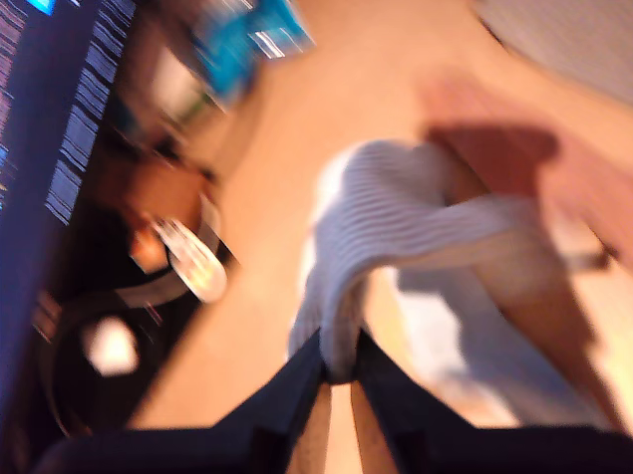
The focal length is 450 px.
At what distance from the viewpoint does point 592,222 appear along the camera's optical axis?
323mm

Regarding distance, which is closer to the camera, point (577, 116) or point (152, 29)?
point (577, 116)

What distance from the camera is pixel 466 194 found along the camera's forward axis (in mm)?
371

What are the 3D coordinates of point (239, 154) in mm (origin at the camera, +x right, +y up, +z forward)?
(-82, 88, 486)

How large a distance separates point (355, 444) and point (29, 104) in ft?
1.214

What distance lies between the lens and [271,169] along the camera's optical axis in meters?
0.466

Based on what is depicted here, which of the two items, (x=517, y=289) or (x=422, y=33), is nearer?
(x=517, y=289)

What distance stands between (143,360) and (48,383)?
17.0 cm

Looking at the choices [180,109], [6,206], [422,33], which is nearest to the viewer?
[6,206]

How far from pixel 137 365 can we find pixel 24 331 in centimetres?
14.9

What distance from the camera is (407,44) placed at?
0.410m

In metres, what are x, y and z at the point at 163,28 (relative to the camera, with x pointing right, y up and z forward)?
(-0.159, 0.218, 0.479)

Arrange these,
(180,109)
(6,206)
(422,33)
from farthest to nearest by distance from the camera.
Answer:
(180,109) → (422,33) → (6,206)

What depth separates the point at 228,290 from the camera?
1.556ft

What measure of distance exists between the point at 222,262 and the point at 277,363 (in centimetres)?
12.2

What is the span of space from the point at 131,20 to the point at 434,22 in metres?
0.257

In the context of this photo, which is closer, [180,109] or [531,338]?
[531,338]

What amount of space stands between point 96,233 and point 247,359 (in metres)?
0.210

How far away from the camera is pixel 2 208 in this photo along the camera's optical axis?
0.334 metres

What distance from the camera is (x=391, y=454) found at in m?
0.077

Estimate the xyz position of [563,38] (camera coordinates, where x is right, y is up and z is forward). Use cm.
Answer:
(18.5, 14.9, 33.7)

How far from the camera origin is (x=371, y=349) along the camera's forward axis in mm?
113

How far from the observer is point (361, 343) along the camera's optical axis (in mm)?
117
